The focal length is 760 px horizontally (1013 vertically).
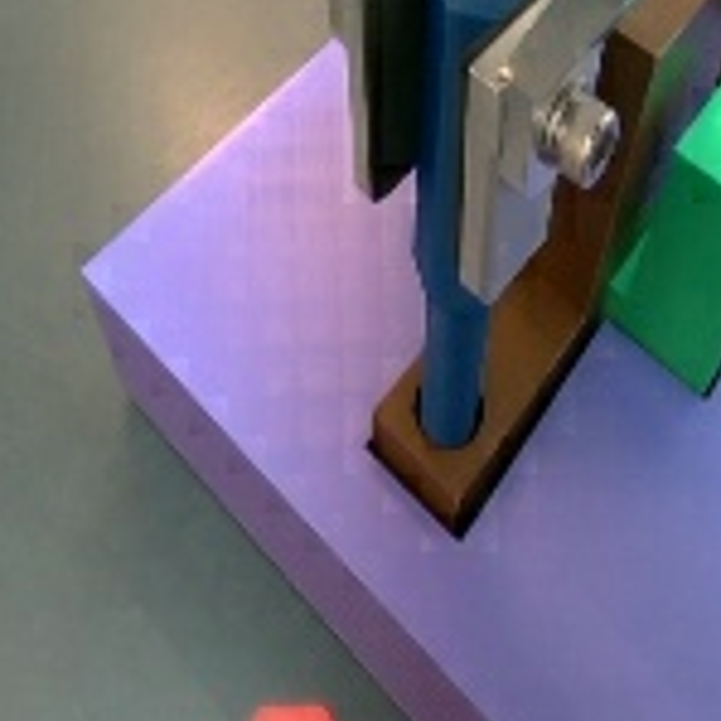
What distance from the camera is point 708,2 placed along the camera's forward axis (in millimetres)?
172

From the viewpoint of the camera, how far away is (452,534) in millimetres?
204

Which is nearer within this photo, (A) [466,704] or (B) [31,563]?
(A) [466,704]

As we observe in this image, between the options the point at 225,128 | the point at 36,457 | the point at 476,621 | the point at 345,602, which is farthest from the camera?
the point at 225,128

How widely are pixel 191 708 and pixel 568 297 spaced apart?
0.484ft

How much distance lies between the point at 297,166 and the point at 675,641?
0.161 meters

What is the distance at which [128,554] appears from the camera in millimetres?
256

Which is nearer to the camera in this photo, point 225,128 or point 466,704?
point 466,704

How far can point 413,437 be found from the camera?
201 mm

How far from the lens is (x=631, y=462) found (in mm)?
208

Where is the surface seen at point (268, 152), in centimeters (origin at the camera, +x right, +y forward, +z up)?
(-3.1, 26.1, 5.4)

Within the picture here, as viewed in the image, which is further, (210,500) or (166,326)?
(210,500)

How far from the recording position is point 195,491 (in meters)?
0.266

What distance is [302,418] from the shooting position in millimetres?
215

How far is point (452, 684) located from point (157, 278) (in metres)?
0.128

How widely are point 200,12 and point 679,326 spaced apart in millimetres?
270

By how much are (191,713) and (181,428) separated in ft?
0.218

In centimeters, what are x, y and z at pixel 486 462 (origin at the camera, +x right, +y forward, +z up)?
(3.3, 19.7, -2.0)

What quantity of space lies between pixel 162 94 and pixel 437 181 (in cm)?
23.9

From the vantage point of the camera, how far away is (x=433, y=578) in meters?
0.194

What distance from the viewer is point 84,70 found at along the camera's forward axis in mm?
361

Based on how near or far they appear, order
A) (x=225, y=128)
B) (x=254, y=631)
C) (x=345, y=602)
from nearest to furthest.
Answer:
(x=345, y=602)
(x=254, y=631)
(x=225, y=128)

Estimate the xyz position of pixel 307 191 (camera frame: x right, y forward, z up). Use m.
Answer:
(-0.017, 0.253, 0.042)
